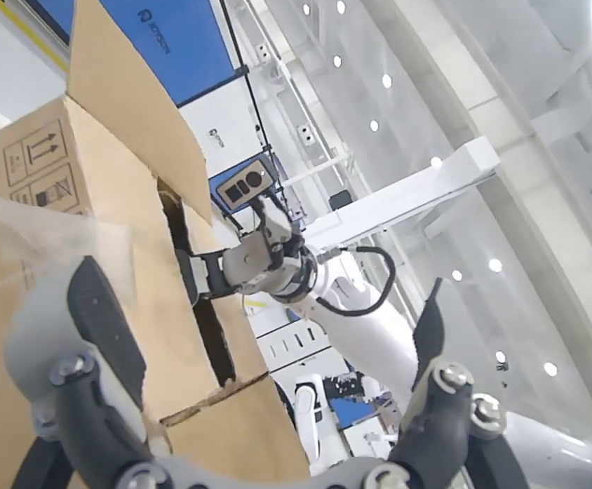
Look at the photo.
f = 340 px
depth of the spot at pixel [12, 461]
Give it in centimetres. Approximately 16.0 cm.
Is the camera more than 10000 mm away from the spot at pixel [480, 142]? No.
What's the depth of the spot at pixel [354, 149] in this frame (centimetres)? The depth is 710.7 cm.
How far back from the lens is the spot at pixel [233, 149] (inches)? I'd estimate 149.4 in.
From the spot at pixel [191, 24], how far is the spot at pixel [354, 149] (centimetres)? About 516.2 cm.
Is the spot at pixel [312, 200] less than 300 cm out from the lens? No.
